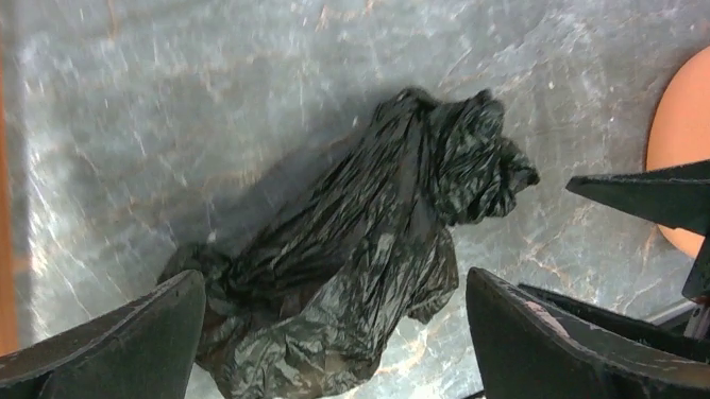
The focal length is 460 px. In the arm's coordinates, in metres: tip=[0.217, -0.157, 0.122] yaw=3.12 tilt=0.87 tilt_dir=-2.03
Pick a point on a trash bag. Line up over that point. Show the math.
Trash bag: pixel (345, 267)
Spot straight below the gripper: (271, 249)
Error right in the image ≈ 0.025 m
Error up in the image ≈ -0.007 m
Image right, in the arm's axes = (cos(yaw), sin(yaw)) = (cos(3.12), sin(3.12)) = (-1.000, 0.022)
Image up, in the arm's axes = (-sin(yaw), cos(yaw)) = (-0.022, -1.000)
Move = error right * image right + error up * image up = 0.025 * (-1.000, 0.022) + (-0.007) * (-0.022, -1.000) = (-0.025, 0.008) m
New position = tip + move = (0.217, -0.157) + (-0.025, 0.008) = (0.192, -0.149) m
Distance to move = sqrt((-0.025)^2 + 0.008^2) = 0.026 m
Lined up before the move (within 0.02 m)? 0.026 >= 0.02, so no
